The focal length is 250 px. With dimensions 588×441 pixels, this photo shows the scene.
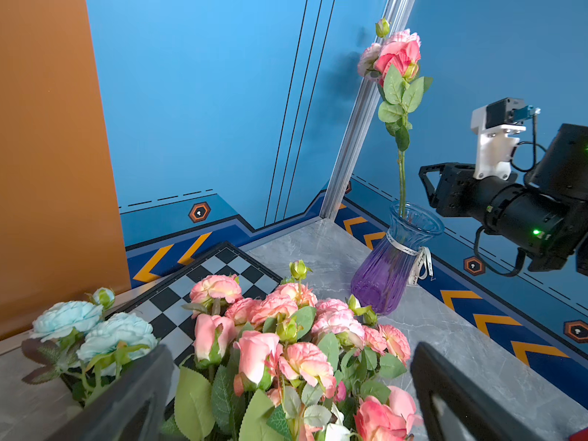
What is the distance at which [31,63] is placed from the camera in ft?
0.827

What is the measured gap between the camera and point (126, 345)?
301 millimetres

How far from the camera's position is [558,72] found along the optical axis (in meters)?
0.435

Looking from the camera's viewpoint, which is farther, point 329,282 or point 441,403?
point 329,282

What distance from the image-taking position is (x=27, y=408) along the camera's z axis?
300mm

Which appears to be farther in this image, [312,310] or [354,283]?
[354,283]

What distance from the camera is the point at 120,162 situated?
0.355 m

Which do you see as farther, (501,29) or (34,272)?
(501,29)

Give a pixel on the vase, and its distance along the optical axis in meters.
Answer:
[394, 263], 0.482 meters

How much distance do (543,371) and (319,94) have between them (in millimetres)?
762

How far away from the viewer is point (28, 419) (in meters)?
0.293

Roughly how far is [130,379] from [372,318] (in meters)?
0.488

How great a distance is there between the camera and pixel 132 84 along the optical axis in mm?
320

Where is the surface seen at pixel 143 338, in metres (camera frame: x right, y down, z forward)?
(-0.189, 0.139, 0.312)

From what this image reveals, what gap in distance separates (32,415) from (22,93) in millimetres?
347

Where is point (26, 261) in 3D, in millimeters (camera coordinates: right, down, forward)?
(-366, 53, 338)

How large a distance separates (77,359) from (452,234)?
0.733 metres

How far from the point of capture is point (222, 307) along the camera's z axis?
14.71 inches
